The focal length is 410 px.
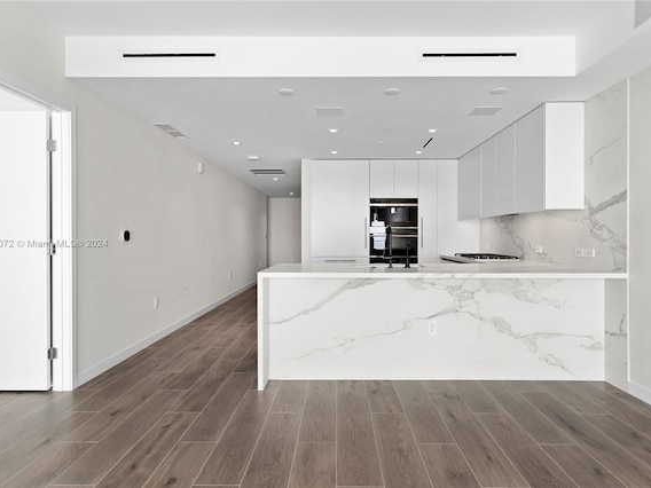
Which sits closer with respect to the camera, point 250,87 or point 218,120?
point 250,87

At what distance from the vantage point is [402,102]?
352cm

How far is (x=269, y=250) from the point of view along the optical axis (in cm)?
1169

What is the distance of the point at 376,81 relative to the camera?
3.05 metres

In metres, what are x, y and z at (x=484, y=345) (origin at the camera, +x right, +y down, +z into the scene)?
(1.29, 0.83, 3.33)

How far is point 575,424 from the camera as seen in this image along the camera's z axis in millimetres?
2511

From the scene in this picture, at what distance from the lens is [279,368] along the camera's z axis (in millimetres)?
3356

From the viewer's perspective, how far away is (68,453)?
2.20m

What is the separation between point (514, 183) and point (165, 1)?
3.52 meters

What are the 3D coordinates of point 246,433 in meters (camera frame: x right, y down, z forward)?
(-0.46, 1.11, 2.41)

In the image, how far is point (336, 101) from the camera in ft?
11.4

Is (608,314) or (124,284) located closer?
(608,314)

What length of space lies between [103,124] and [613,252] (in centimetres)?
433

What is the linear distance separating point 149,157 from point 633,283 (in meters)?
4.56

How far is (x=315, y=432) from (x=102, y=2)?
294cm

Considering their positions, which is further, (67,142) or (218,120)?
(218,120)

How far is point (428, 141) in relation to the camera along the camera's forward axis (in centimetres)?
490

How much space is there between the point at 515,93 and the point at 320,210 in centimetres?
319

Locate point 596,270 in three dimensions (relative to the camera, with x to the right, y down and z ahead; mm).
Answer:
(2208, 219, 3329)

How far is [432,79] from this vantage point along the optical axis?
3033 millimetres

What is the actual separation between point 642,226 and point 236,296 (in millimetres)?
6599
